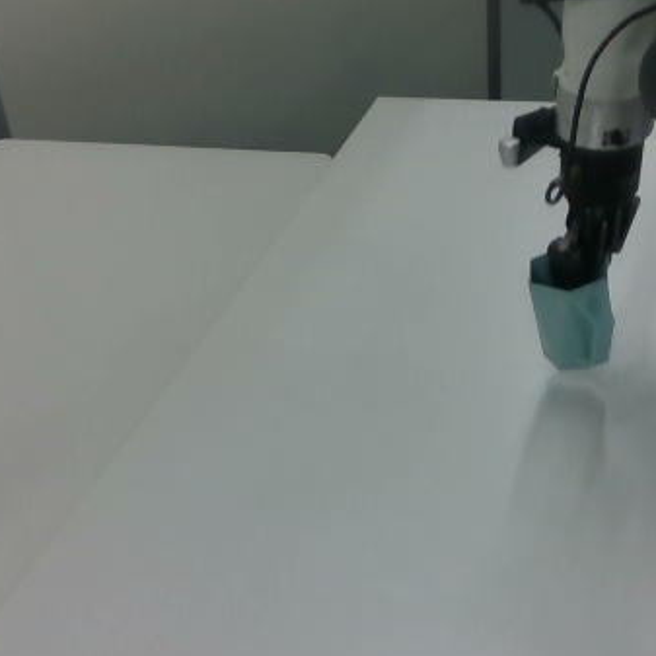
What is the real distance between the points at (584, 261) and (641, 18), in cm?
24.2
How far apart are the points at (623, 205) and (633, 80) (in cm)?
15.0
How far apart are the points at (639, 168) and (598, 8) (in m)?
0.17
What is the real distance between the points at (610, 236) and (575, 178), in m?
0.09
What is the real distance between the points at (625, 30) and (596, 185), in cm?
15.2
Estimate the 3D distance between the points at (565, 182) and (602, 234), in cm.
6.5
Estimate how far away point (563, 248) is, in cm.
112.6
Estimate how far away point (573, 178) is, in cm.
110.7
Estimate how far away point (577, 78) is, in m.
1.04
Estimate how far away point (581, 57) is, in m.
1.02
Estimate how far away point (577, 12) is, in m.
1.00
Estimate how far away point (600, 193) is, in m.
1.10
